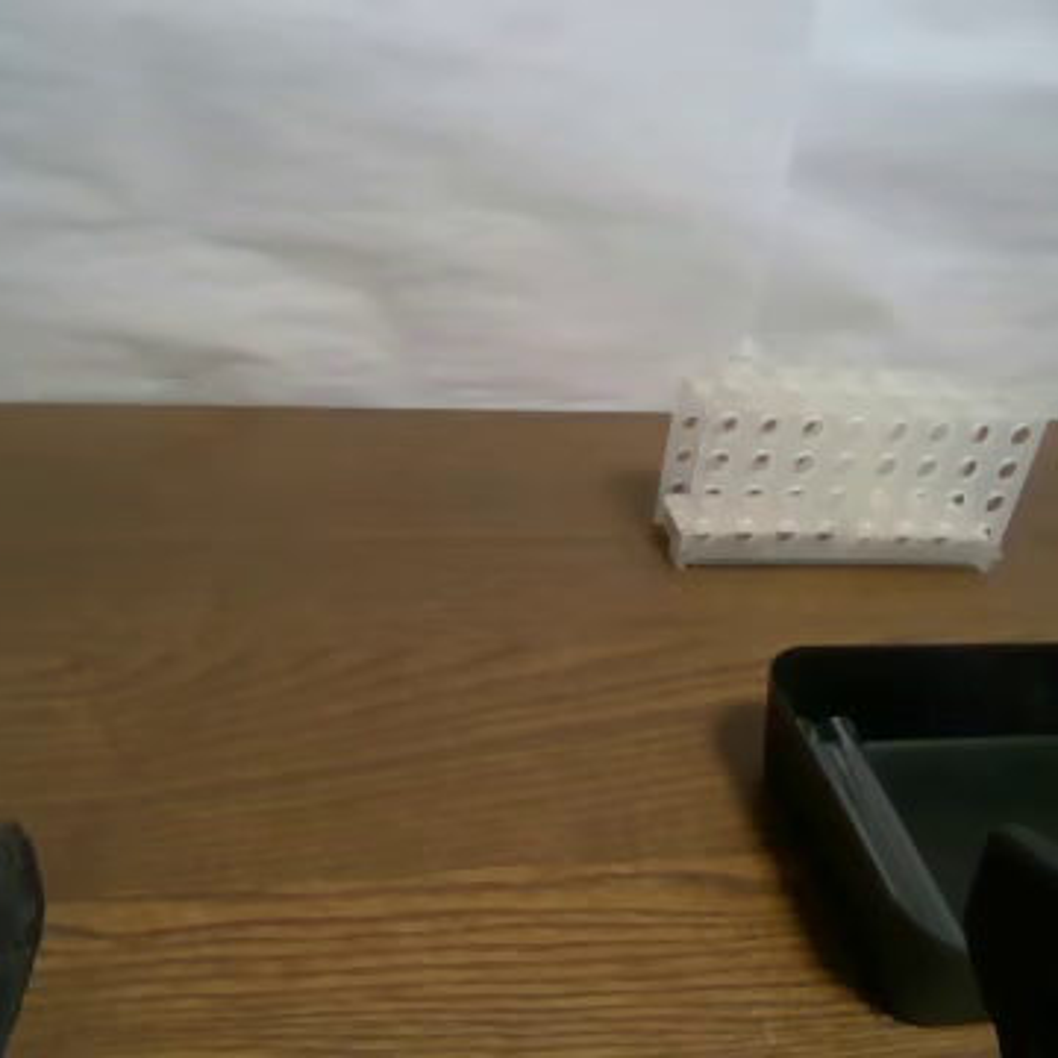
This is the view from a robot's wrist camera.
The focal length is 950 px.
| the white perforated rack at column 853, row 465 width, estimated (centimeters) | 10.0 |
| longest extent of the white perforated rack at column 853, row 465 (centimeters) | 19.5 |
